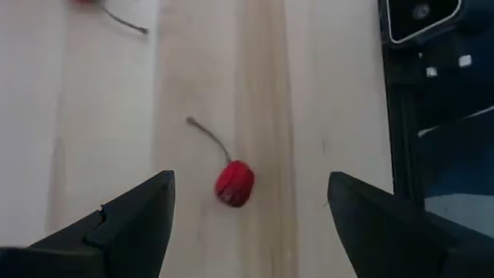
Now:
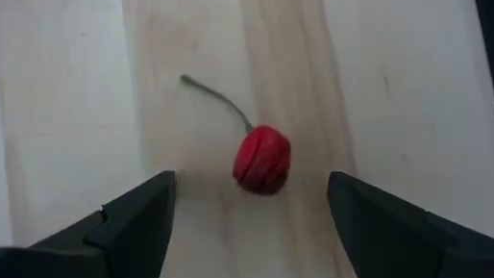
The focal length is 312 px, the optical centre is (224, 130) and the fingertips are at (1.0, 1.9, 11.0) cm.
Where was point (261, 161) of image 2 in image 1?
[234, 185]
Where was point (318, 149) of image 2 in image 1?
[272, 182]
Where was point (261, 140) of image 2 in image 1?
[236, 171]
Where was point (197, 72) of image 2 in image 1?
[198, 116]
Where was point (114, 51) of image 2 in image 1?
[144, 92]
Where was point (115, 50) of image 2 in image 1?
[144, 92]
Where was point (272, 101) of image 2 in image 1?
[246, 145]
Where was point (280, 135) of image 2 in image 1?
[249, 168]
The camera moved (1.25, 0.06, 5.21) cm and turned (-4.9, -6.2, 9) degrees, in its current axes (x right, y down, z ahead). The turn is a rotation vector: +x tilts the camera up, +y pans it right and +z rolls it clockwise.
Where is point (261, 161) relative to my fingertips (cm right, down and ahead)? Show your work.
In image 1: (234, 185)
Lens distortion: small
Corrected for the turn = (234, 185) rotated by (4.9, 6.2, -9) degrees = (274, 153)
Disparity in x = 274 − 261 = 13 px
Pixels from centre = 274 − 224 = 50 px
Depth = (focal length × move right − pixels from centre × move ahead) / disparity = (312 × 1.25 − 50 × 5.21) / 13 = (390 − 260.5) / 13 = 129.5 / 13 = 10.0 cm
Right of the camera = (x − centre x) × depth / focal length = (261 − 224) × 10.0 / 312 = 1.2 cm
Down from the camera = (y − centre y) × depth / focal length = (161 − 130) × 10.0 / 312 = 1.0 cm
From the fingertips = (right, down, depth) − fingertips = (1.2, 1.0, 10.0) − (1.0, 1.9, 11.0) = (0.2, -0.9, -1.0) cm
Between the fingers? maybe
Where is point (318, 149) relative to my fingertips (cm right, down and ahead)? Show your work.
In image 1: (272, 182)
Lens distortion: small
Corrected for the turn = (272, 182) rotated by (4.9, 6.2, -9) degrees = (312, 145)
Disparity in x = 312 − 318 = -6 px, too small to triangulate
Estimated depth ≈ 11.8 cm
Right of the camera = (x − centre x) × depth / focal length = (318 − 224) × 11.8 / 312 = 3.6 cm
Down from the camera = (y − centre y) × depth / focal length = (149 − 130) × 11.8 / 312 = 0.7 cm
From the fingertips = (right, down, depth) − fingertips = (3.6, 0.7, 11.8) − (1.0, 1.9, 11.0) = (2.6, -1.2, 0.8) cm
Between the fingers? maybe
